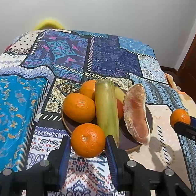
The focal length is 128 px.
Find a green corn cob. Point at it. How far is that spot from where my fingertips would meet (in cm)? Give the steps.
Where the fingertips would meet: pixel (88, 140), depth ≈ 13.1 cm
Green corn cob: pixel (107, 109), depth ≈ 19.8 cm
Forward = object depth - fingertip depth = 19.8 - 13.1 = 6.7 cm
Right of the fingertips ≈ 2.8 cm
Down from the fingertips ≈ -3.1 cm
Total distance = √(forward² + right² + down²) = √(6.7² + 2.8² + (-3.1)²) = 7.9 cm
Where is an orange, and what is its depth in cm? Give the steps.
Position in the image: (88, 140)
Opposite edges: (70, 140), (105, 140)
Apparent size = 105 - 70 = 35 px
Real size ≈ 3.2 cm
Depth = focal length · real size / apparent size = 128 · 3.2 / 35 = 11.7 cm
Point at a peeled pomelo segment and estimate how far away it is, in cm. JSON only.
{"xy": [136, 114], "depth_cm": 21.1}
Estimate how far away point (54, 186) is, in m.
0.063
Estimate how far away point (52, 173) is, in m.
0.071
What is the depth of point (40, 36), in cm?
39.0
